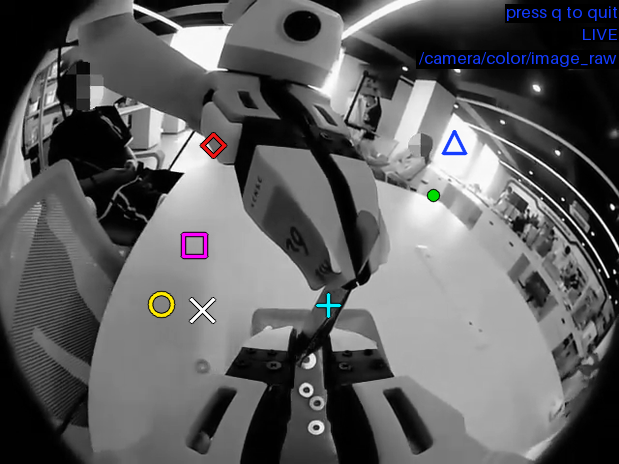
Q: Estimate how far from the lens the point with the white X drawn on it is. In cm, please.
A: 19.4 cm.
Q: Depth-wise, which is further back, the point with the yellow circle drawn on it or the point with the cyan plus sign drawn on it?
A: The point with the yellow circle drawn on it.
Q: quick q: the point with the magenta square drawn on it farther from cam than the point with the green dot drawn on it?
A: No.
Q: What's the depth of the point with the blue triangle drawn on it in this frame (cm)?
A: 345.4 cm.
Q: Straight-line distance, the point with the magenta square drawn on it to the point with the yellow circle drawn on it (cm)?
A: 11.0 cm.
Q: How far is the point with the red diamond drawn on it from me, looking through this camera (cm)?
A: 7.5 cm.
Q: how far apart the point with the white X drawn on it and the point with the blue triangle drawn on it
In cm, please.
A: 521.6 cm.
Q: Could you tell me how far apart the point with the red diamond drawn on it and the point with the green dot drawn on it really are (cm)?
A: 328.1 cm.
